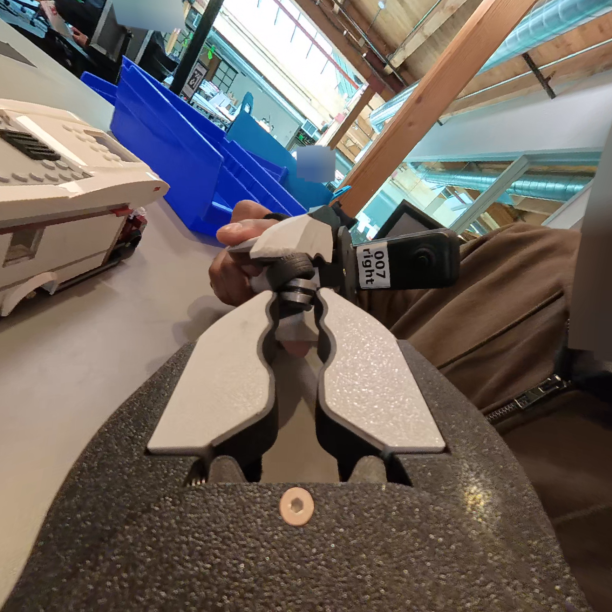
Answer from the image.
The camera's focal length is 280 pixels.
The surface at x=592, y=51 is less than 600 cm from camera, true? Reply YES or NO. YES
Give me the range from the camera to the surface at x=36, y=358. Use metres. about 0.138 m
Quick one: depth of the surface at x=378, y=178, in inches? about 66.4 in
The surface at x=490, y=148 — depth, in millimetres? about 3222 mm
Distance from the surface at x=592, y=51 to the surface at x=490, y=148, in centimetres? about 91.4 cm
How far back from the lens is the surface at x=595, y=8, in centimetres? about 164.4 cm
